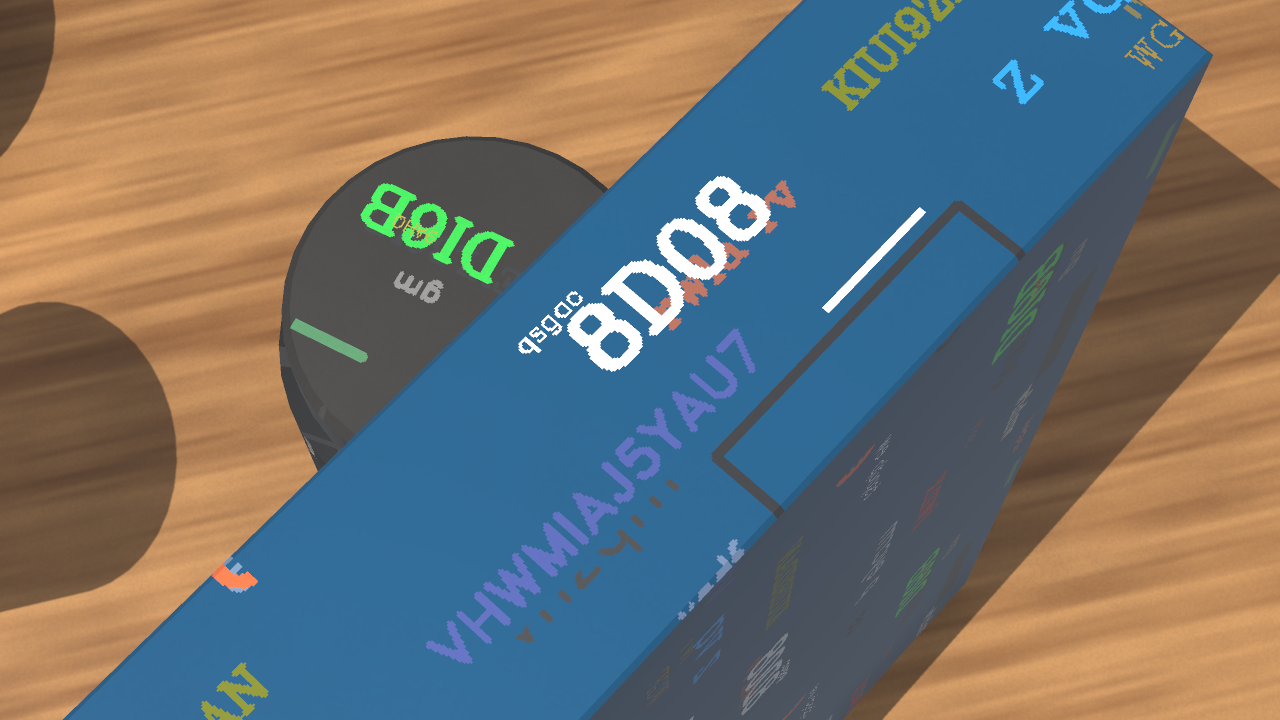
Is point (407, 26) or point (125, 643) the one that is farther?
point (407, 26)

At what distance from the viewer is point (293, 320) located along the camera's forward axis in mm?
458

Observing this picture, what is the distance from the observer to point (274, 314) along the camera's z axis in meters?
0.591

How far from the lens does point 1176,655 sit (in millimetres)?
554

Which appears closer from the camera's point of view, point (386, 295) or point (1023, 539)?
point (386, 295)

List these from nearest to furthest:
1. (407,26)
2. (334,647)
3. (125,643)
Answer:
(334,647) < (125,643) < (407,26)

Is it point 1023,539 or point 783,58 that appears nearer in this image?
point 783,58

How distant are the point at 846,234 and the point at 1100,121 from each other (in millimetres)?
40

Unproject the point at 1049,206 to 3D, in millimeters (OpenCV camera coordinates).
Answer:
(56, -21, 302)

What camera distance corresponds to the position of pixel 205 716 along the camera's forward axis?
276mm

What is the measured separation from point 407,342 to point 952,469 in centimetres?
12.5

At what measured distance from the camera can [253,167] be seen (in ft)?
1.992

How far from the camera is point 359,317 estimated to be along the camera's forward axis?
458mm

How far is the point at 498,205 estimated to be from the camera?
46.8cm

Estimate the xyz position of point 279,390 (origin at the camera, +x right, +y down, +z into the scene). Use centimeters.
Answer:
(-9.6, 0.8, 58.3)

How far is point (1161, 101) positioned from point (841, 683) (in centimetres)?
21.1

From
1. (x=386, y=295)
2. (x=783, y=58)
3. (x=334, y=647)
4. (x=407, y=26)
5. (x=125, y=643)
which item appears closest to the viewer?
(x=334, y=647)

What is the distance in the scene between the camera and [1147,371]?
583mm

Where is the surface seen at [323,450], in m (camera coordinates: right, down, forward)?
(-0.067, 0.019, 0.467)

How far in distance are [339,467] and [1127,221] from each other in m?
0.141

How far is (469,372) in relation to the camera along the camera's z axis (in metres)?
0.294

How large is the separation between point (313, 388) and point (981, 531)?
0.159 metres

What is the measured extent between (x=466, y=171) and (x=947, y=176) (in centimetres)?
18.5
